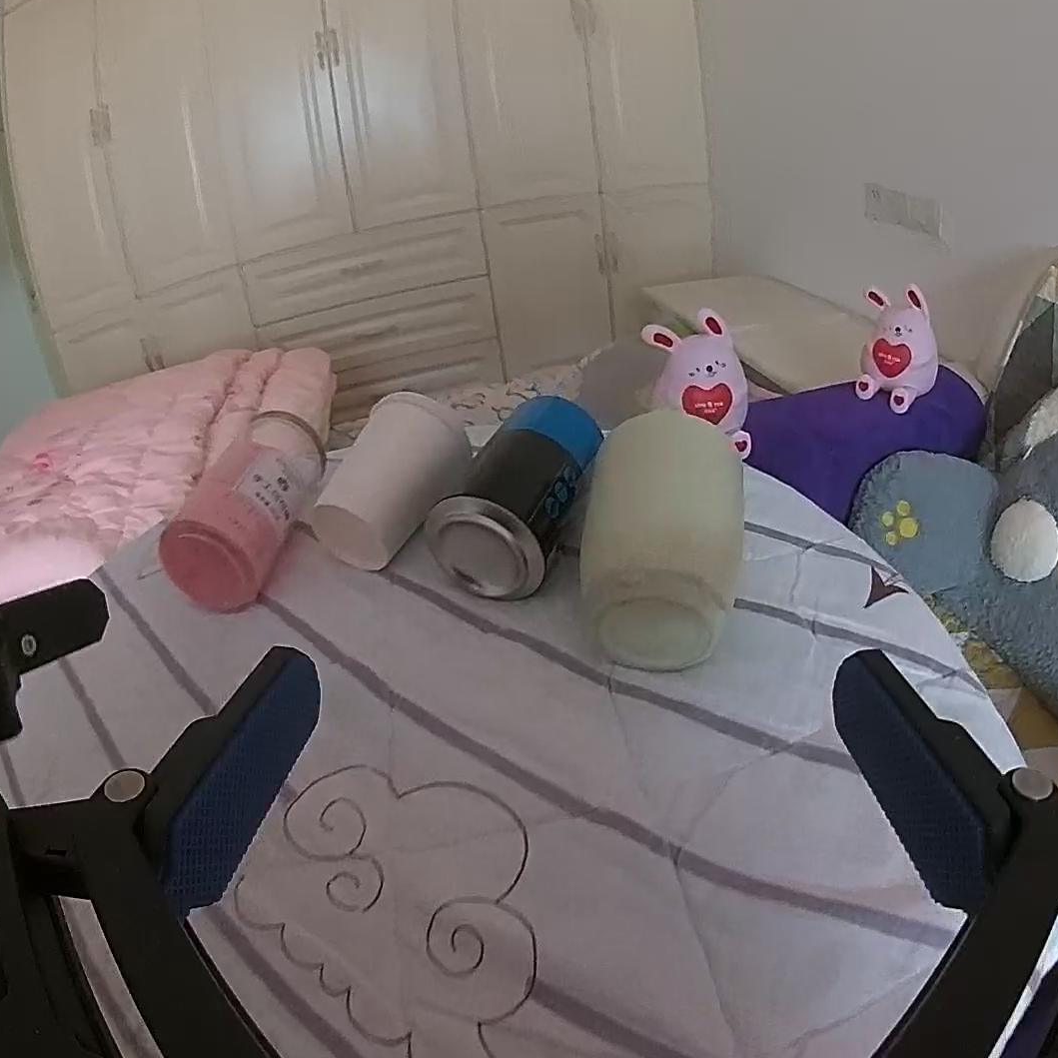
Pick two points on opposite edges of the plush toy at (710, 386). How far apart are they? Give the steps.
Real size ≈ 10.6 cm
Edge pixels: (655, 403), (744, 376)
Size in pixels = √((744 - 655)² + (403 - 376)²) = 93 px
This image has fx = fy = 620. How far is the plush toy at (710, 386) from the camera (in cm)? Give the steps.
Depth = focal length · real size / size in pixels = 620 · 10.6 / 93 = 70.7 cm
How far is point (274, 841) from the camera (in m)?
0.189
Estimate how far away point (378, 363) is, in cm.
193.6
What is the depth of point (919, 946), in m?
0.129
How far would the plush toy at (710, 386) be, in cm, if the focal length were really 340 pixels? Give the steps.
Depth = focal length · real size / size in pixels = 340 · 10.6 / 93 = 38.8 cm
